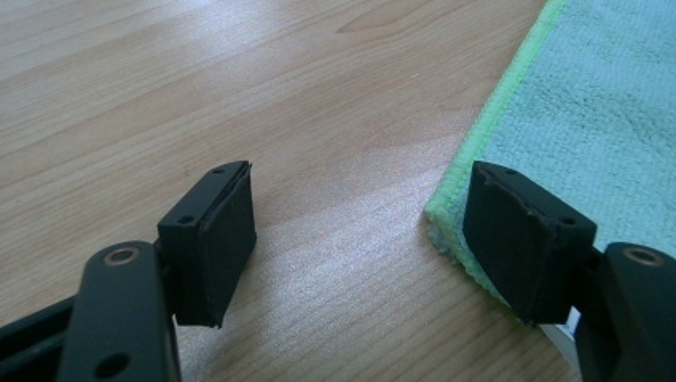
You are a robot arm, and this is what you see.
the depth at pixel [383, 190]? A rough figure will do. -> 4 in
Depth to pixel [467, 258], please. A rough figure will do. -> 4 in
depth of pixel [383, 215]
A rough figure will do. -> 4 in
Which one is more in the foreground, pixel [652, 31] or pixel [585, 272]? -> Pixel [585, 272]
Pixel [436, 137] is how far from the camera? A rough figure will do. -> 5 in
